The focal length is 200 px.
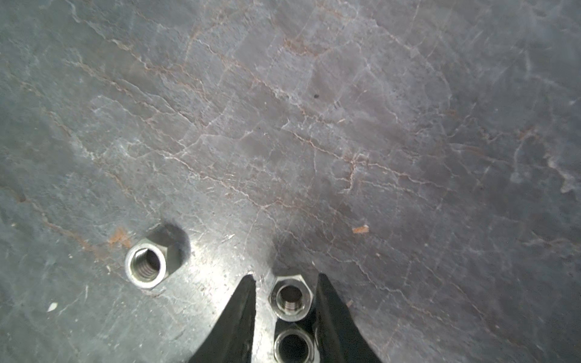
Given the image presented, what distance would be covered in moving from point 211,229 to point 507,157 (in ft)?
0.548

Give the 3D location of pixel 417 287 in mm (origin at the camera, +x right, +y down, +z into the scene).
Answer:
(72, 57, 111)

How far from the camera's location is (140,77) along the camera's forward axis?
4.85 inches

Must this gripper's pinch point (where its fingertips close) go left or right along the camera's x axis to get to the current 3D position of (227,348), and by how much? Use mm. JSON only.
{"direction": "left", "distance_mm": 17}

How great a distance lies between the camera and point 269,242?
0.116 m

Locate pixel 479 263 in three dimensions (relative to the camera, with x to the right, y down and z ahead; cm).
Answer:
(10.4, 4.4, 10.9)

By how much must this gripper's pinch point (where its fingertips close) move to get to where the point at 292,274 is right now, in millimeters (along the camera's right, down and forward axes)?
(3, 1, 19)

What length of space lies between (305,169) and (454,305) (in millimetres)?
105

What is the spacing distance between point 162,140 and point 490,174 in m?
0.185

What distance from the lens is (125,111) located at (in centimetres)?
12.3

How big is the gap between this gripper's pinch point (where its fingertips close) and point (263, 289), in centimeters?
2.7

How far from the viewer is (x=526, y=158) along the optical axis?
108 millimetres

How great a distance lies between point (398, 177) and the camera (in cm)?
11.2

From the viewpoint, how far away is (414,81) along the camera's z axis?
0.370 ft

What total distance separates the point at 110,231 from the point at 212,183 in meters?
0.069

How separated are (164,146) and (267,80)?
0.233 ft

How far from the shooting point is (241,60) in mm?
119

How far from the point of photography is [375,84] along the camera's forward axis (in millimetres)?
114

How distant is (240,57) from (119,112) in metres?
0.080

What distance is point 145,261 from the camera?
0.117 metres

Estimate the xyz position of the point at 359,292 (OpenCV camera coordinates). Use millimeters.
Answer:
(41, 60, 112)

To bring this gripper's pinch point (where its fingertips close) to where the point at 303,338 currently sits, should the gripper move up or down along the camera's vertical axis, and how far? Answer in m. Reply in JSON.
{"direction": "down", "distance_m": 0.027}
